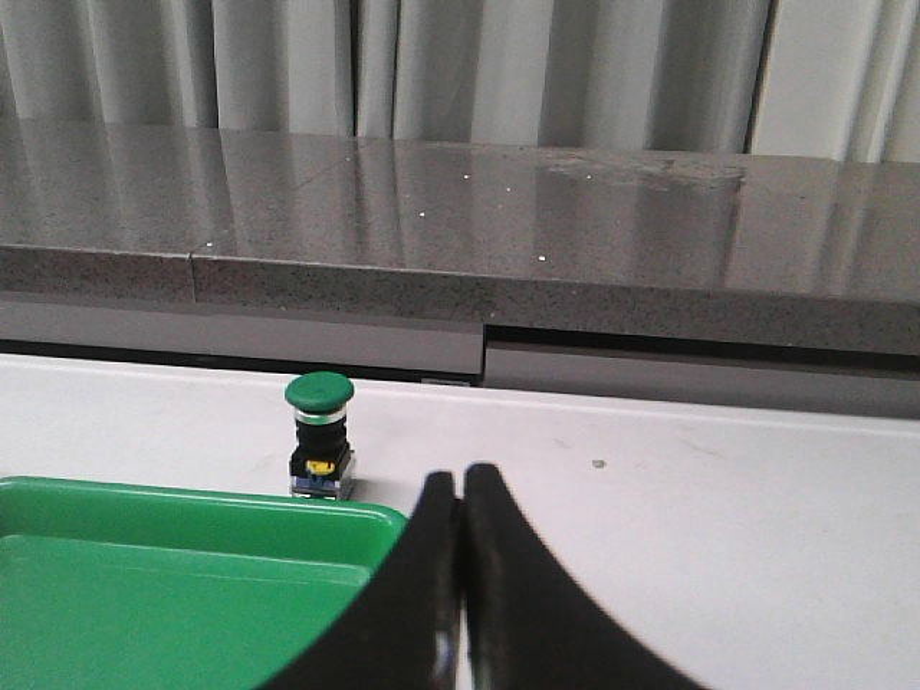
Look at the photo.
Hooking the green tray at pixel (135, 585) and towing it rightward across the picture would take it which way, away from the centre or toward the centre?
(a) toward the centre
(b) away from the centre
a
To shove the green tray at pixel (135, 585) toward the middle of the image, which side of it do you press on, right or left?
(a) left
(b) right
a
